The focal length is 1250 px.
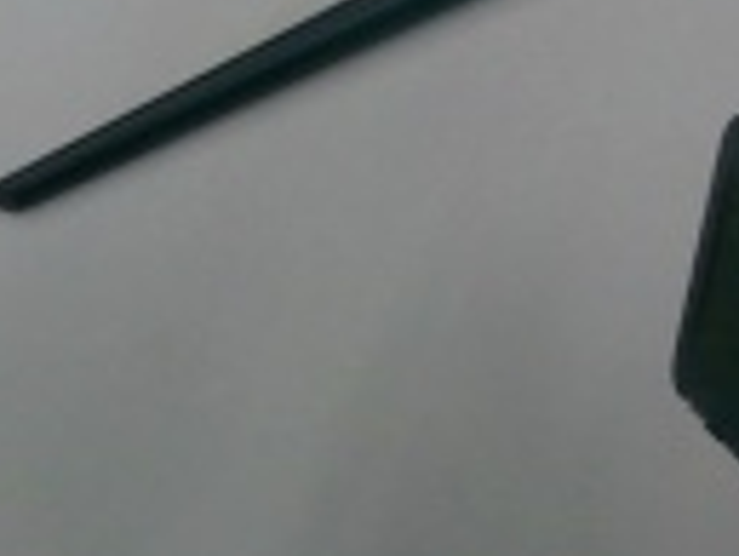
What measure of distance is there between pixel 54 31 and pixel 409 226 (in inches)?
2.51

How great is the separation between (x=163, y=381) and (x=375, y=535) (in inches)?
1.33

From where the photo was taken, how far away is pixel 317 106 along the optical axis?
0.178 m

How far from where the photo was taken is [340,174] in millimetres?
174

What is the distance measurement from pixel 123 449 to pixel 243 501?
1.7 cm

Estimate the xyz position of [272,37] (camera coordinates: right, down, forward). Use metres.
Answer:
(-0.015, -0.035, 0.183)

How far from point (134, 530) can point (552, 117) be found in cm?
7.8

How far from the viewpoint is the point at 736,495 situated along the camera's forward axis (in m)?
0.155

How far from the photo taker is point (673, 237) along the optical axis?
0.167 metres

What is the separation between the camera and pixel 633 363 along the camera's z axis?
0.162 metres

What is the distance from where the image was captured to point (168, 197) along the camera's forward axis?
6.89 inches

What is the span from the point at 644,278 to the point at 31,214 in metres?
0.083

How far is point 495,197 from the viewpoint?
17.1 cm

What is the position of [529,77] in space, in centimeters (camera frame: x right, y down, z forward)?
(2.1, -2.7, 17.7)

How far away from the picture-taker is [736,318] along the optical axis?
0.102 meters

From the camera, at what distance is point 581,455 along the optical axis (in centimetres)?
15.8

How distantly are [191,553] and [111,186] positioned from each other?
54 mm

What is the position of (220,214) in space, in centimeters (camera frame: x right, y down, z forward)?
(-2.1, -0.9, 17.3)
